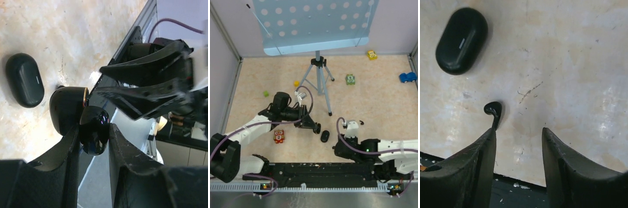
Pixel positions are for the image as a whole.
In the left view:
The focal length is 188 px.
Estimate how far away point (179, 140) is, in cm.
407.0
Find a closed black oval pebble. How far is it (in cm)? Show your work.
Pixel: (23, 80)
Edges: (16, 53), (33, 107)
Apparent span = √((33 − 16)² + (107 − 53)²) = 57 px
Physical span ≈ 6.4 cm
Depth = focal length × physical span ÷ apparent span = 188 × 6.4 ÷ 57 = 21.1 cm
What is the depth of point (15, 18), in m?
0.214
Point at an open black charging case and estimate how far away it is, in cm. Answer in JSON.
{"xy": [68, 109], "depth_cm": 13.9}
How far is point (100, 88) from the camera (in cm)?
28.7
